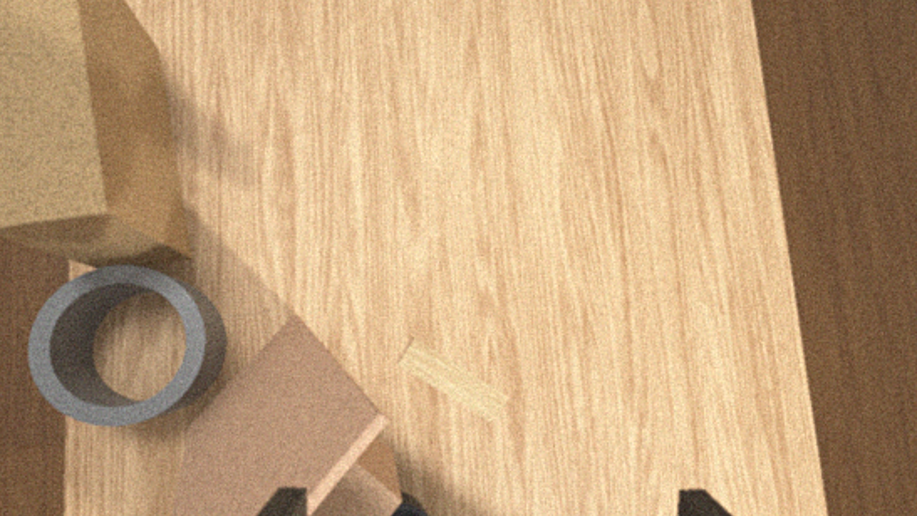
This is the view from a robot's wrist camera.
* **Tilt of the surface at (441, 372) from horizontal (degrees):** 0 deg
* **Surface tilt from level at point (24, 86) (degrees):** 0 deg
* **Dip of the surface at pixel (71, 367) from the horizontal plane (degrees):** 90 deg
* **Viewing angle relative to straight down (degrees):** 15 deg
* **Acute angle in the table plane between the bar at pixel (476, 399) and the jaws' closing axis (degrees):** 31 deg
